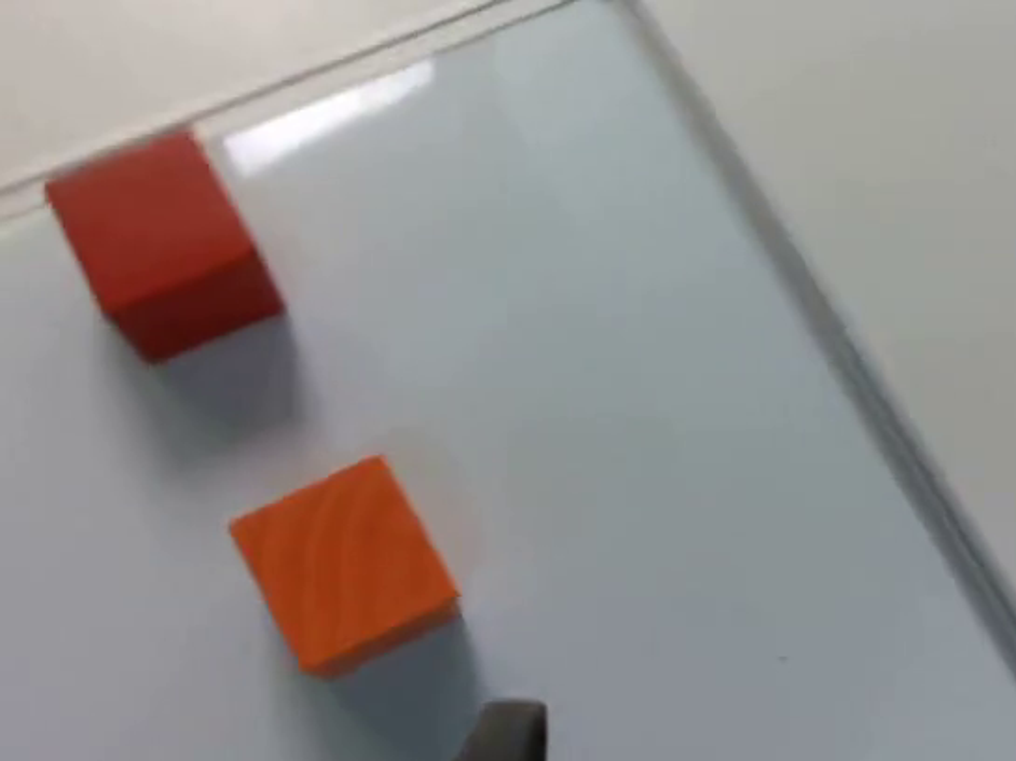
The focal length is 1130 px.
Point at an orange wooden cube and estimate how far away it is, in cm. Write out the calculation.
Location: (349, 573)
Opposite edges: (306, 486), (387, 648)
Size in pixels = sqrt((387 - 306)^2 + (648 - 486)^2) = 181 px
Physical size: about 5.3 cm
Distance = focal length * physical size / size in pixels = 1130 * 5.3 / 181 = 33.1 cm
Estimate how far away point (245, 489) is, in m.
0.379
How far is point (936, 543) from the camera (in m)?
0.406
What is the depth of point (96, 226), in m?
0.341
